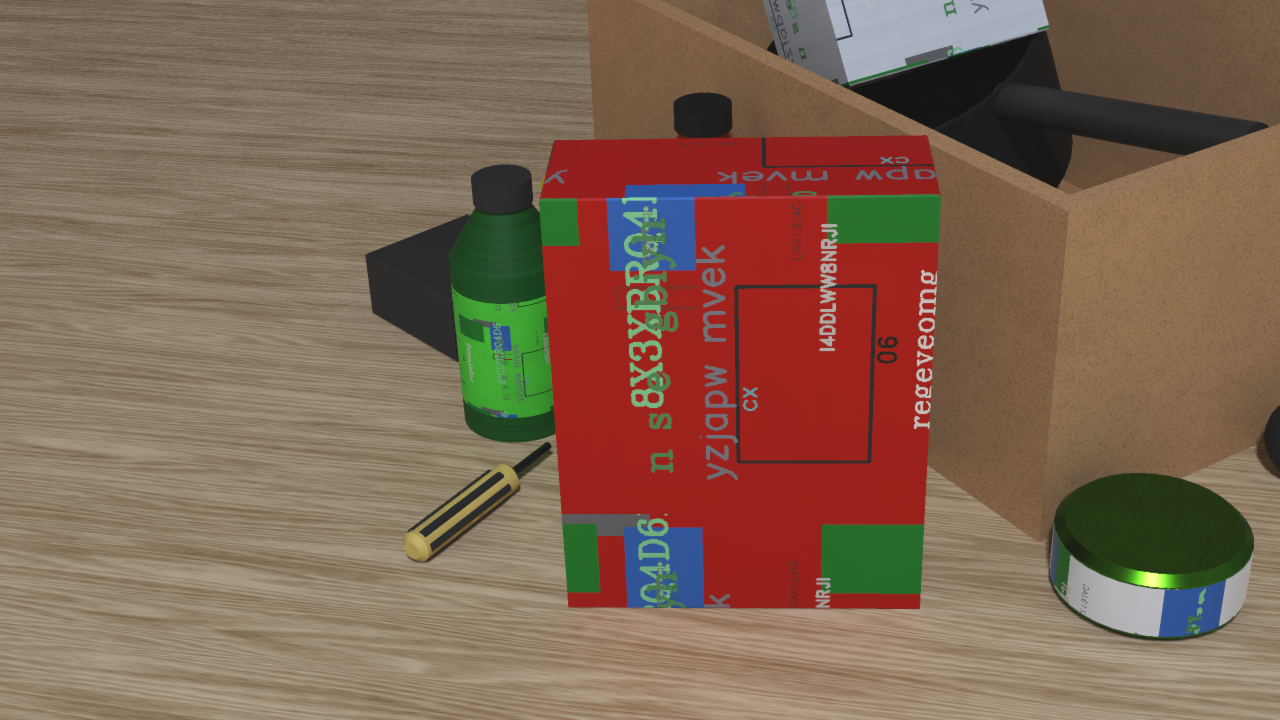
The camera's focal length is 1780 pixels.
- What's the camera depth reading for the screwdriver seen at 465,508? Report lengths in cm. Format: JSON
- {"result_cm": 84.7}
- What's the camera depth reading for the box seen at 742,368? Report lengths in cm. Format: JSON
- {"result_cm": 73.2}
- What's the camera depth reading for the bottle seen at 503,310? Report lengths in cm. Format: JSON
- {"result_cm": 88.3}
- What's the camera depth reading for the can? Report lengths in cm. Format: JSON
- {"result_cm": 75.9}
